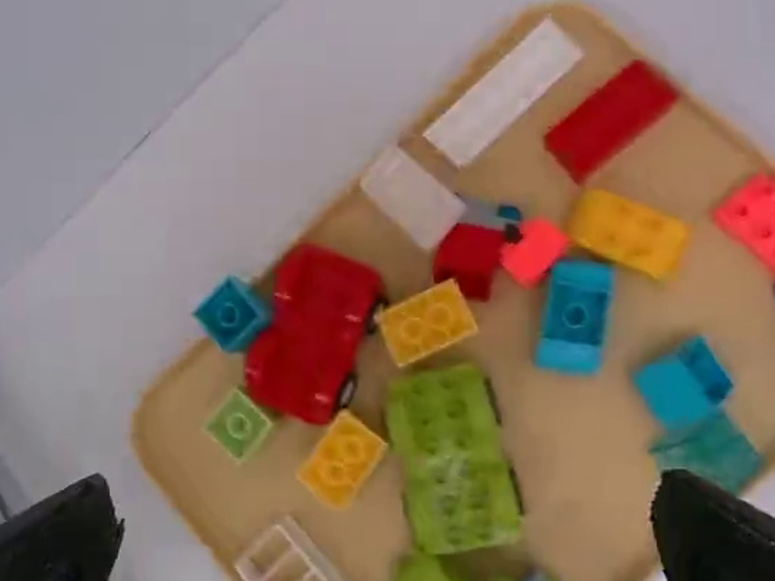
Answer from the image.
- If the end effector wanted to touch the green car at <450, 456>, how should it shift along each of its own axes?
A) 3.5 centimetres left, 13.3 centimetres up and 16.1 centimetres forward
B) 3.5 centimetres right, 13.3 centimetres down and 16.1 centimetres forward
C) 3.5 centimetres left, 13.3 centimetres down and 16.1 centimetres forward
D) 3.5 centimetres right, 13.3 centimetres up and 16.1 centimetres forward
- B
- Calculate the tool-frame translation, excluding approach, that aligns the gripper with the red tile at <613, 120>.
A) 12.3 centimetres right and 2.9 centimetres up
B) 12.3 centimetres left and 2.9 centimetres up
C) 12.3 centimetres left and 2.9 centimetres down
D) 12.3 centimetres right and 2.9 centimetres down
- A
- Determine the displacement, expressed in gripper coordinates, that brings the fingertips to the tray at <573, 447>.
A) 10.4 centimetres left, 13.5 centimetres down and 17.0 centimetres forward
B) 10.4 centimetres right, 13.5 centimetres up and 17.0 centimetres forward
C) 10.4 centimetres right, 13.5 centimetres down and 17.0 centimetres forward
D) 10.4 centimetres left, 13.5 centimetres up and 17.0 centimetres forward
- C
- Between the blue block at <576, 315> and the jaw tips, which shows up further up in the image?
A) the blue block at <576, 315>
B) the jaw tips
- A
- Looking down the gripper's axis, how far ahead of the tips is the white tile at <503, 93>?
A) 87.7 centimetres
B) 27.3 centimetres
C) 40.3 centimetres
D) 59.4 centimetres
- B
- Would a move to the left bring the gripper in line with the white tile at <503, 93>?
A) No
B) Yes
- A
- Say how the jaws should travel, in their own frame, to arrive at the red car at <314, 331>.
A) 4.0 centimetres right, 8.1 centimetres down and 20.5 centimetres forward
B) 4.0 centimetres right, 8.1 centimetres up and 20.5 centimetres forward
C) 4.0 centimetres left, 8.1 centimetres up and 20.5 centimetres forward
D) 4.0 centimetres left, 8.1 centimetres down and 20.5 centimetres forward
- D
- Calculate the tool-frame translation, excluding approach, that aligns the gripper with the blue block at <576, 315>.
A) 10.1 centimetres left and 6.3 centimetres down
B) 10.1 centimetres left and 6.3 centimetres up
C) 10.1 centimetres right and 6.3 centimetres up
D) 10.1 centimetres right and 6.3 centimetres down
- D
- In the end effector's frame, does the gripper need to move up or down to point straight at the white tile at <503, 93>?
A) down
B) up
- B
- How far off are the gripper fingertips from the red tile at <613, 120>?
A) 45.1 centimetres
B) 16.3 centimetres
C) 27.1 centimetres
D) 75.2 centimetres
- C
